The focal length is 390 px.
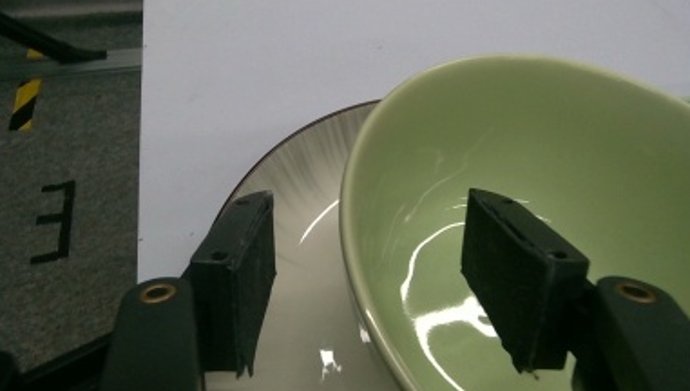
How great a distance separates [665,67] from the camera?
0.841 feet

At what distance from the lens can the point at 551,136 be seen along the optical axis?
0.458 ft

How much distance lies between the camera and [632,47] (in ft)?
0.87

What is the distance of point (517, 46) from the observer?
253 mm

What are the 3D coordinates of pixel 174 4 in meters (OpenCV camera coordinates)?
(-0.108, -0.121, 0.243)

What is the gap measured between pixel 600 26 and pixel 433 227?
22.4 cm

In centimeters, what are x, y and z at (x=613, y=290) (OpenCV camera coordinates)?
(4.3, 1.5, 6.4)

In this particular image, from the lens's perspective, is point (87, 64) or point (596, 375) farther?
point (87, 64)

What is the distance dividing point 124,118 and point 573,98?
1085 millimetres

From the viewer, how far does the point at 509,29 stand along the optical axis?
0.26 meters

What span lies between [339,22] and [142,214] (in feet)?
0.55

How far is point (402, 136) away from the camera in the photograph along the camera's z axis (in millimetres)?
124

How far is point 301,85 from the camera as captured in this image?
213 millimetres

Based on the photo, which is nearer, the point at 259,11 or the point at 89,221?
the point at 259,11

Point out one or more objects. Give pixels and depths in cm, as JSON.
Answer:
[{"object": "plate", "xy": [297, 187], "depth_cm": 15.4}, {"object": "bowl", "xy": [582, 152], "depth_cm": 13.9}]

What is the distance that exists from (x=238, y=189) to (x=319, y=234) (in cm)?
3.9

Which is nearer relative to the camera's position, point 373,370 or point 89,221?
point 373,370

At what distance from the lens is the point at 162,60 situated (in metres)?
0.21
